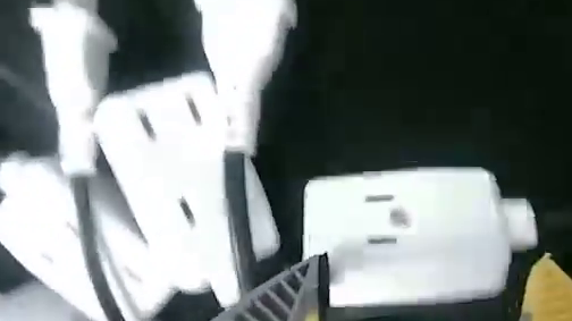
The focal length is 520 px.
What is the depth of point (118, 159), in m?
0.12
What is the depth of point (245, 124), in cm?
12.9
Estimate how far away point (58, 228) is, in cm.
13.6
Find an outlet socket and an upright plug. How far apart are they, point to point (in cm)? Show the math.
Outlet socket: pixel (397, 235), depth ≈ 12.4 cm
Upright plug: pixel (244, 23), depth ≈ 12.5 cm
Gap in the image plane ≈ 6.3 cm
Depth gap = 12.5 - 12.4 = 0.1 cm
Straight-line distance = √(gap in the image plane² + depth gap²) = √(6.3² + 0.1²) = 6.3 cm
